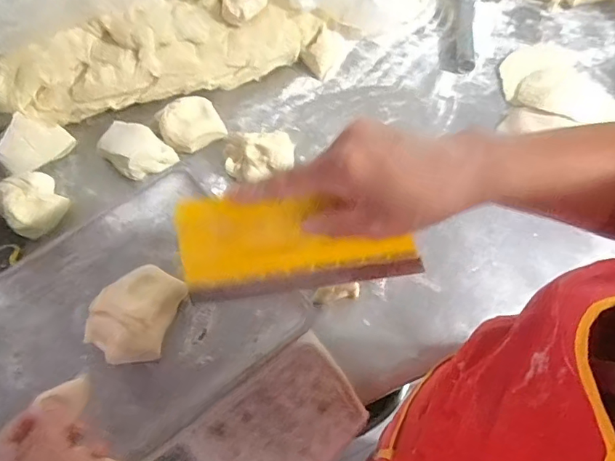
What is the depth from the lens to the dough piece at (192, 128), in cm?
66.4
